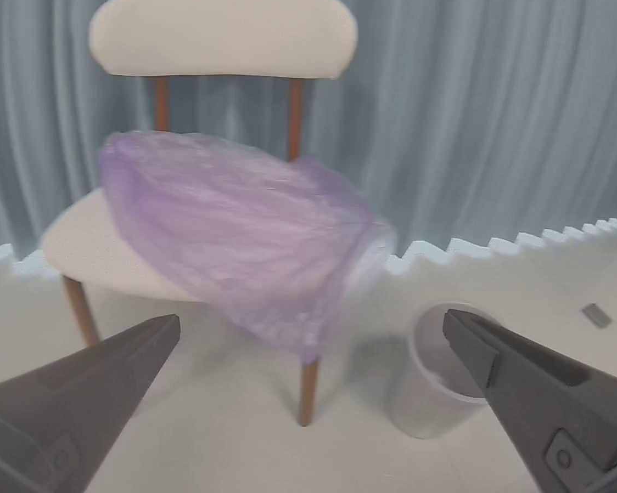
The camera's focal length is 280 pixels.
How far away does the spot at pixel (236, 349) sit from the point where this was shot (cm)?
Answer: Approximately 78.9 cm.
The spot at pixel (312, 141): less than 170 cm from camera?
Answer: Yes.
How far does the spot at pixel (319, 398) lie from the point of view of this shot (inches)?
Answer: Approximately 27.0 in.
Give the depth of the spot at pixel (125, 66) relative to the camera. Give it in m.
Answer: Approximately 0.397 m.
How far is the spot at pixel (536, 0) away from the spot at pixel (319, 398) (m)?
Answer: Approximately 1.282 m.
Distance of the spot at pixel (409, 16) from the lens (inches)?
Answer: Approximately 21.8 in.
